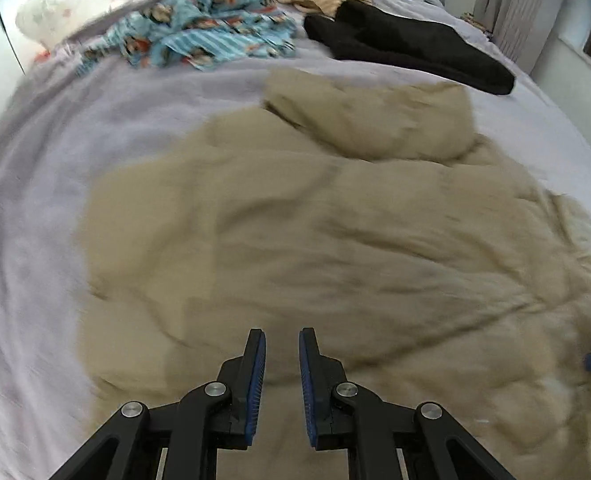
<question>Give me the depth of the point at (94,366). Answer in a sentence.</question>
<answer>The point at (94,366) lies at roughly 13.2 centimeters from the camera.</answer>
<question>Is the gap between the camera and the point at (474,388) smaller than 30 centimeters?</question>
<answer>Yep.</answer>
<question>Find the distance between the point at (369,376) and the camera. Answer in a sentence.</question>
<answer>The point at (369,376) is at a depth of 14.9 centimeters.</answer>
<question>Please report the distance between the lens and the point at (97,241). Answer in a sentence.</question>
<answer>Measured from the camera, the point at (97,241) is 16.9 centimeters away.</answer>
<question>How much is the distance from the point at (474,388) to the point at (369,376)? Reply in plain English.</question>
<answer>Straight-line distance, the point at (474,388) to the point at (369,376): 8.7 centimeters.</answer>
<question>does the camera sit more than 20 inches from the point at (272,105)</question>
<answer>Nope.</answer>
